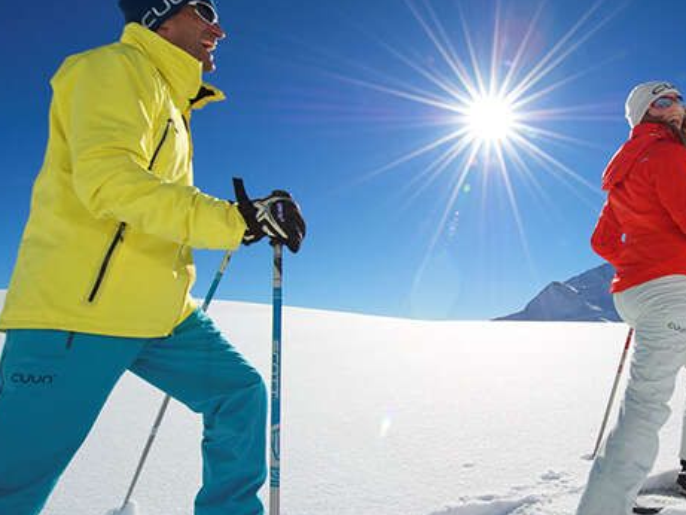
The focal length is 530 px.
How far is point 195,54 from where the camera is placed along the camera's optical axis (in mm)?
2471

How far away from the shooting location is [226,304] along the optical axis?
18.4 meters

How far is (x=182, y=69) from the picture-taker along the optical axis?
7.49ft

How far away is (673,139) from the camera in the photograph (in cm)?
246

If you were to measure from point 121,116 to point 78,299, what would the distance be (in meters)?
0.61

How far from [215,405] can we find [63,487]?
1.87m

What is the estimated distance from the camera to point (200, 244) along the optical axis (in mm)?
1853

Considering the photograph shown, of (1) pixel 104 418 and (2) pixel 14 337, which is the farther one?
(1) pixel 104 418

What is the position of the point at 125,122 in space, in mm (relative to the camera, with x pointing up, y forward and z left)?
(436, 1898, 683)

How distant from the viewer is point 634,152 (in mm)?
2513

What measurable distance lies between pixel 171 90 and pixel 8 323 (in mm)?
1032

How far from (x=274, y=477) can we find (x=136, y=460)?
8.44 feet

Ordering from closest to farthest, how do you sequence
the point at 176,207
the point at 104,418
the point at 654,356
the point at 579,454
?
the point at 176,207, the point at 654,356, the point at 579,454, the point at 104,418

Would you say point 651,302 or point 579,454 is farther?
point 579,454

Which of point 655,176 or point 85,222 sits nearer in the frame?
point 85,222

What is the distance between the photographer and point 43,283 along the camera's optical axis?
6.25 feet

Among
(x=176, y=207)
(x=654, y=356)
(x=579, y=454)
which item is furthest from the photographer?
(x=579, y=454)

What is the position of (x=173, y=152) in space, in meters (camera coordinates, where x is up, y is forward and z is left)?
(0.39, 2.17, 0.62)

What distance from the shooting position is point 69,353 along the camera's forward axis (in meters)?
1.87

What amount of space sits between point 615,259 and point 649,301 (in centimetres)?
38

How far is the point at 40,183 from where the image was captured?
2.03 metres

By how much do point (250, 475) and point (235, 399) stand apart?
31cm

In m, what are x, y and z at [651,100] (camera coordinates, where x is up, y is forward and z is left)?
(0.84, 2.63, -1.65)
